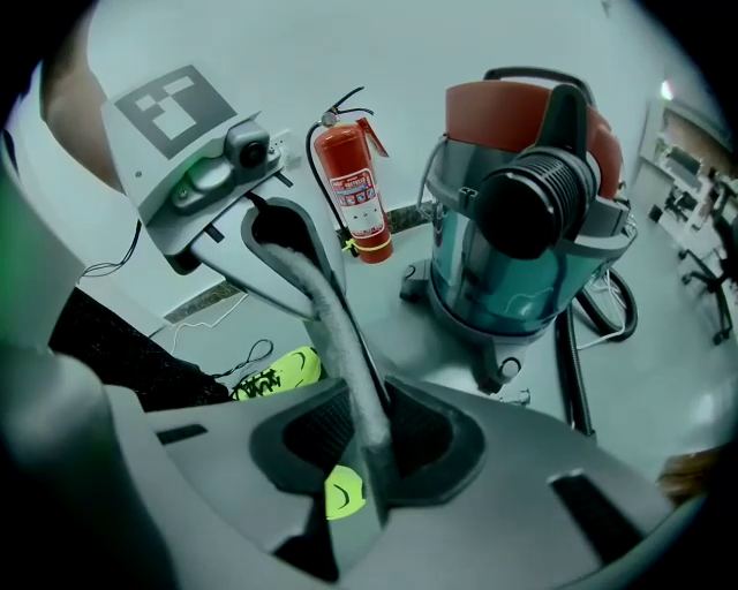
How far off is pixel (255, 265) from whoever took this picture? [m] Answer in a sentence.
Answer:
Relative to the camera, pixel (255, 265) sits at a depth of 0.093 m.
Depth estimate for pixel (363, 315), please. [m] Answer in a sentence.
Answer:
Pixel (363, 315) sits 0.479 m from the camera.
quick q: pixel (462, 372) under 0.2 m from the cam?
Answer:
no
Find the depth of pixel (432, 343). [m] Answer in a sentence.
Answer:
From the viewpoint of this photo, pixel (432, 343) is 0.381 m away.
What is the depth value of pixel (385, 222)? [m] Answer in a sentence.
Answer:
Pixel (385, 222) is at a depth of 0.519 m.
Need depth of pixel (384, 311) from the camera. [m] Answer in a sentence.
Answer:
Looking through the camera, pixel (384, 311) is about 0.468 m away.
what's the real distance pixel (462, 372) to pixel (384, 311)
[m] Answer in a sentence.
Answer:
Between pixel (462, 372) and pixel (384, 311), the distance is 0.245 m.
